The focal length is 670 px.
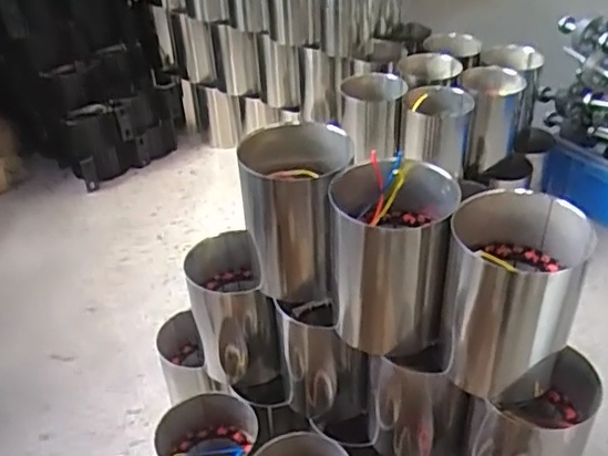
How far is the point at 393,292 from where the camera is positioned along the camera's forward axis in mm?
651

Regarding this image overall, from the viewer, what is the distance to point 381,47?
127.7 centimetres

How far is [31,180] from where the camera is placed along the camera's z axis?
1508 millimetres

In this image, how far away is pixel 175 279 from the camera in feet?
4.056

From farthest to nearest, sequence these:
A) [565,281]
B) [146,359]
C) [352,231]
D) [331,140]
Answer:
[146,359] → [331,140] → [352,231] → [565,281]

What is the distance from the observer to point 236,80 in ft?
4.961

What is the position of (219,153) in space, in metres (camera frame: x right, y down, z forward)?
(-0.196, -0.174, 1.581)

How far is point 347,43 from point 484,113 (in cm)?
31.5

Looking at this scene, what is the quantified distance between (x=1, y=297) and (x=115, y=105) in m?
0.478

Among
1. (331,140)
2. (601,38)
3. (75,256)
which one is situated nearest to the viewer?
(331,140)

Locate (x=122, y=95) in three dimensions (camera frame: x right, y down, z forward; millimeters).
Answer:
(-395, -288, 1490)

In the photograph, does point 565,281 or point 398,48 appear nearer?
point 565,281

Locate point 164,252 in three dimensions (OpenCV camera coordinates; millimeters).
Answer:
(-273, 50, 1325)

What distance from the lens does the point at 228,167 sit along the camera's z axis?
59.33 inches

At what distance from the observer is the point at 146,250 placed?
52.52 inches

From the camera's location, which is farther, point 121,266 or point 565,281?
point 121,266

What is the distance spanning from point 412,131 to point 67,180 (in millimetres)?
823

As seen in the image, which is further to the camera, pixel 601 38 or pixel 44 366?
pixel 601 38

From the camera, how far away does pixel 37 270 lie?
1329 mm

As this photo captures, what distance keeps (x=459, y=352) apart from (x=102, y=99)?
3.583 feet

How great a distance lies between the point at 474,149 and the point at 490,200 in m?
0.636

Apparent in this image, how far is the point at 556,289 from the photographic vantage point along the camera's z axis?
1.798ft

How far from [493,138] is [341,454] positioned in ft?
2.291
